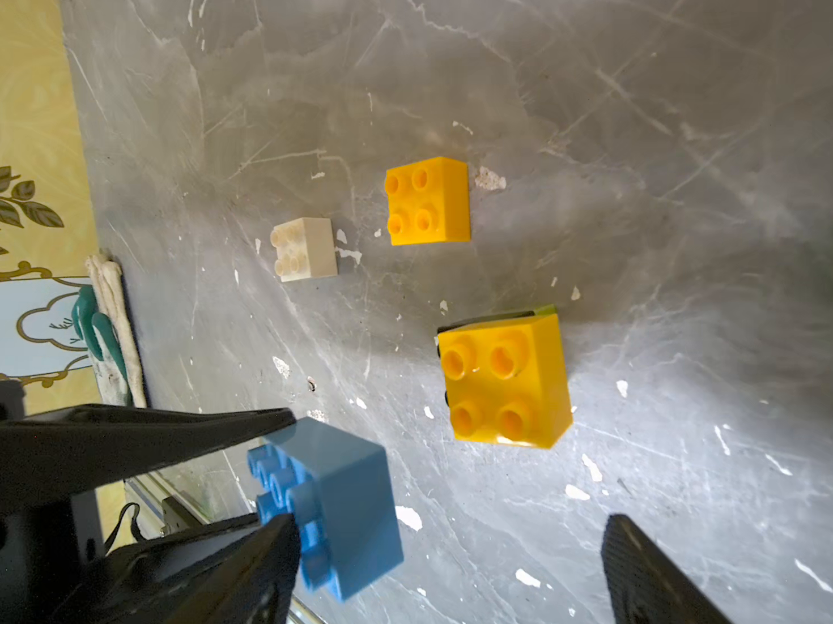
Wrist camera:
Suppose the lens is sharp at the distance of the yellow brick near (428, 202). Is the blue brick near (340, 504) blurry from being in front of the focus or behind the focus? Return JSON.
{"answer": "in front of the focus"}
Does the yellow brick near (428, 202) fail to be nearer the camera than the blue brick near (340, 504)? Return JSON.
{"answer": "yes"}
Is 'go right' good advice for getting the gripper to the white brick near (304, 249), judging by the camera view? Return JSON.
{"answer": "no"}
Reading the image from its top edge downward, does the yellow brick near (428, 202) come after the blue brick near (340, 504)? Return JSON.
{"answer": "no"}
